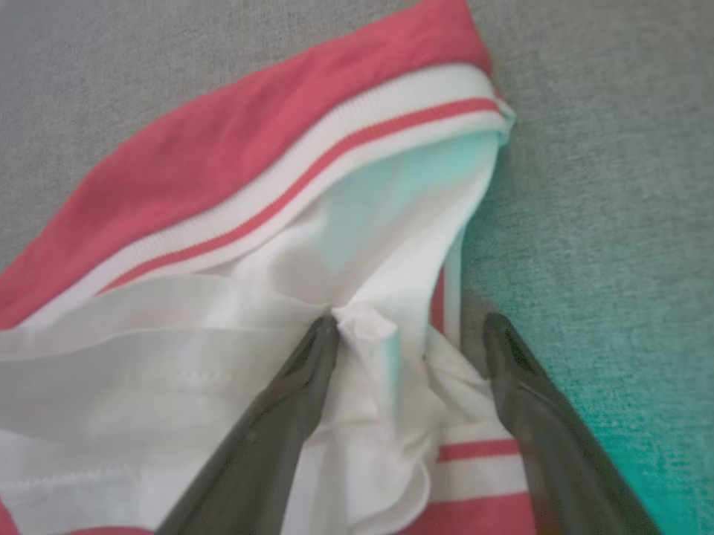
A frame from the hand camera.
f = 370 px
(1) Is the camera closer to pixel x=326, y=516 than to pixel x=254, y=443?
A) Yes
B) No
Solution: B) No
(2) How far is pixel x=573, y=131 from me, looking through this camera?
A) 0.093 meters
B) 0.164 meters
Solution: A) 0.093 meters
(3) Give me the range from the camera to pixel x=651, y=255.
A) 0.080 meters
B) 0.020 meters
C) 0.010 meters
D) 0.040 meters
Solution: A) 0.080 meters
